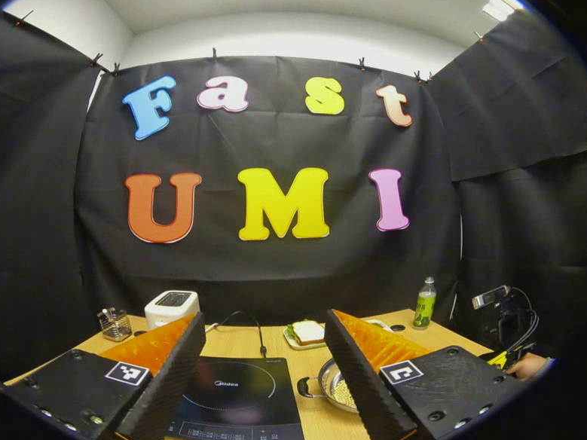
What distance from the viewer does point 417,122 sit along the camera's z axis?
98.5 cm

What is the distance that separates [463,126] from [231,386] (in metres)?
1.343

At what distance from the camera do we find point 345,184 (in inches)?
36.84

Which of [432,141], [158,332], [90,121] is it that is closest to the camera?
[158,332]

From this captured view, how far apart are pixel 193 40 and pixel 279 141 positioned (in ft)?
4.626

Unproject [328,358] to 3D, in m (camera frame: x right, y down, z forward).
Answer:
(0.107, 0.430, 0.557)

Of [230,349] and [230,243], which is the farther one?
[230,243]

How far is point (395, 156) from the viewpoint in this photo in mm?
955

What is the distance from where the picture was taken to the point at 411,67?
47.96 inches

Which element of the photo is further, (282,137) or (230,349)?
(282,137)

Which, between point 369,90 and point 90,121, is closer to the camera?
point 90,121

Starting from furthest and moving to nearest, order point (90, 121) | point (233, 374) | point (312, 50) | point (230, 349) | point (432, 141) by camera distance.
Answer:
point (312, 50), point (432, 141), point (90, 121), point (230, 349), point (233, 374)

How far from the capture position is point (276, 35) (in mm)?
1262

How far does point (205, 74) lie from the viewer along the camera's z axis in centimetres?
88.1

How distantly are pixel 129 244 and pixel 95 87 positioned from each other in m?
0.925

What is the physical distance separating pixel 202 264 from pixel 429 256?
94.5 cm

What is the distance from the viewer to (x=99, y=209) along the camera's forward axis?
28.52 inches

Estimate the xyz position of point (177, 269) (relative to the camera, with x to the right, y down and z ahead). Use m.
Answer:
(-0.420, 0.211, 0.794)

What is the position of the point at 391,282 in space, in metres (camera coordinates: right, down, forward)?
(0.415, 0.296, 0.925)

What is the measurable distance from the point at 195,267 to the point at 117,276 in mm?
339

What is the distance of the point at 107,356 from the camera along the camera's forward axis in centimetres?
6.7

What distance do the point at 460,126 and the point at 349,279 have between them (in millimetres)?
939

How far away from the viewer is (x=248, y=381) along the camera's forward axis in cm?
39.5
